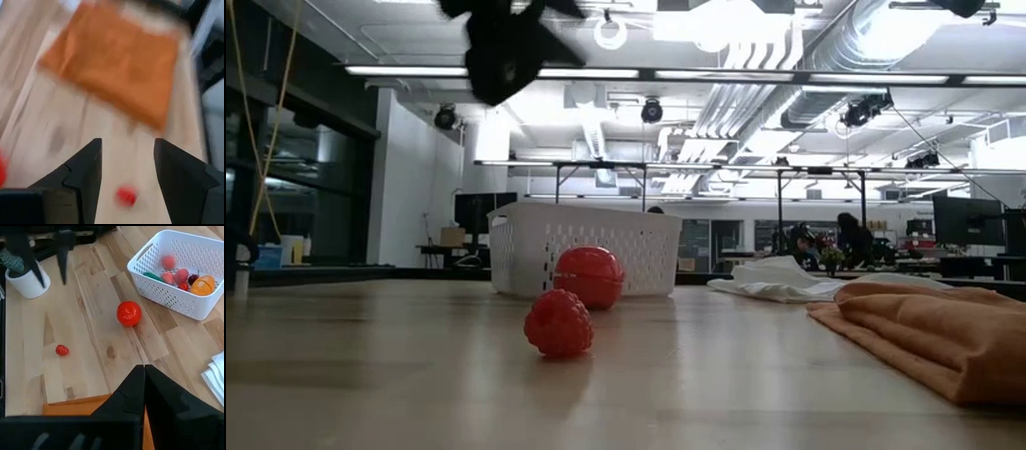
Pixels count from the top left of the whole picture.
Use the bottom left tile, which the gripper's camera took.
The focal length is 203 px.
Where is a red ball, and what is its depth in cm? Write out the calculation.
Location: (129, 313)
Endpoints: (129, 300), (129, 327)
Size in the image = 327 − 300 = 27 px
Actual size ≈ 5.6 cm
Depth = focal length × actual size / size in the image = 203 × 5.6 / 27 = 42.1 cm
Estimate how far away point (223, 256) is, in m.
0.416
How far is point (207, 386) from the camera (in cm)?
35.2
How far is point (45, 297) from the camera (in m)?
0.577
